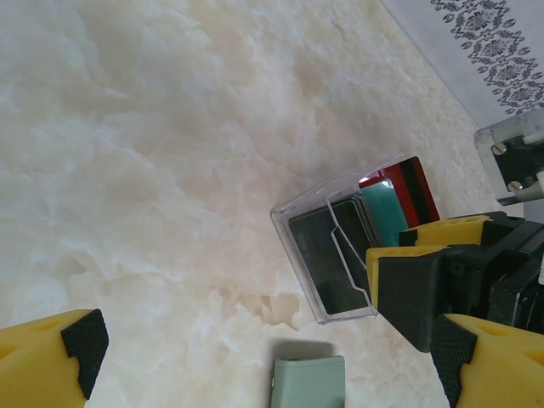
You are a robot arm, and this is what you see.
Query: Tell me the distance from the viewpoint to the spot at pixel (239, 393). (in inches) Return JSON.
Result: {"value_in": 8.9}
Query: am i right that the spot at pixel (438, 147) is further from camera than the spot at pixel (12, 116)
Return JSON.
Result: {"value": true}
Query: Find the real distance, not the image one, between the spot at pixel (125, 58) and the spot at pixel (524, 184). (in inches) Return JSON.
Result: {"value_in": 9.3}
